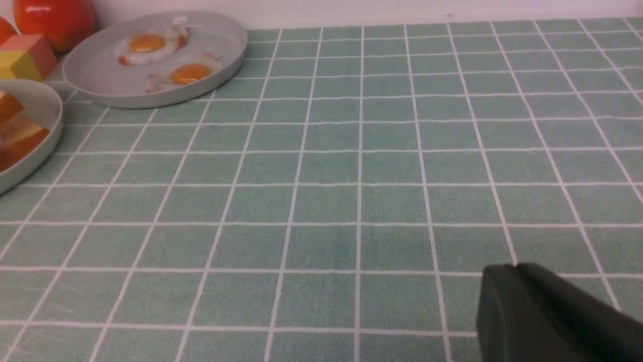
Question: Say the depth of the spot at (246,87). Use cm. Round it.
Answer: 46 cm

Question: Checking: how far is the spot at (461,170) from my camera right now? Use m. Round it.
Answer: 0.35 m

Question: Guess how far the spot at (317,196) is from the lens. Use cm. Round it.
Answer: 33 cm

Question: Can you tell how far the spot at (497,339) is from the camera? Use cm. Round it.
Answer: 9 cm

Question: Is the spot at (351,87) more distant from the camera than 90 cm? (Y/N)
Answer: N

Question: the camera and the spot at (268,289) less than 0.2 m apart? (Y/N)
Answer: N

